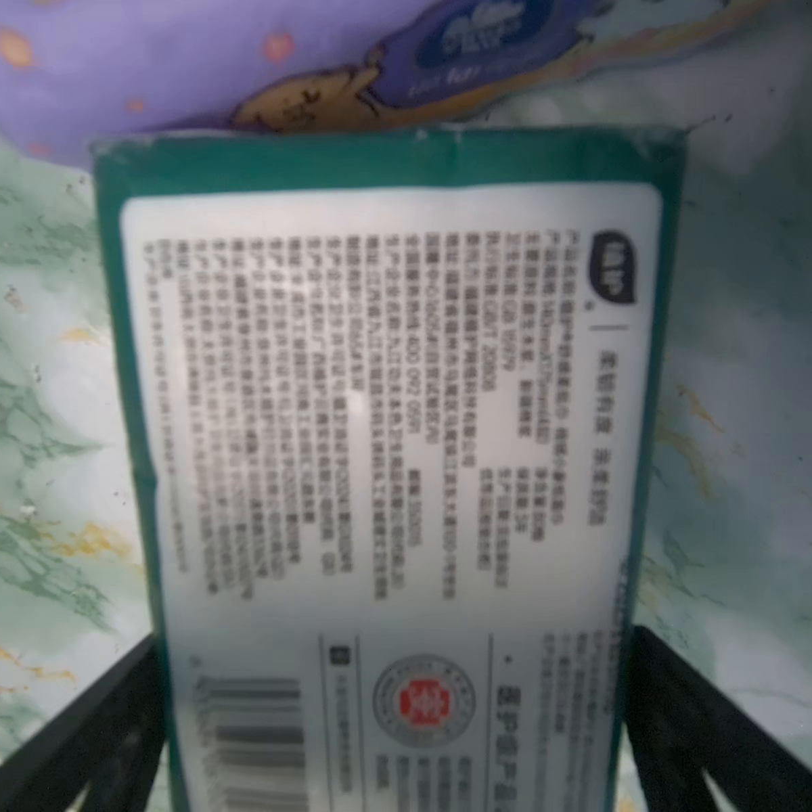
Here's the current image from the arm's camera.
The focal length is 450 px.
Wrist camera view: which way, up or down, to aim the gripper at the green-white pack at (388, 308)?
up
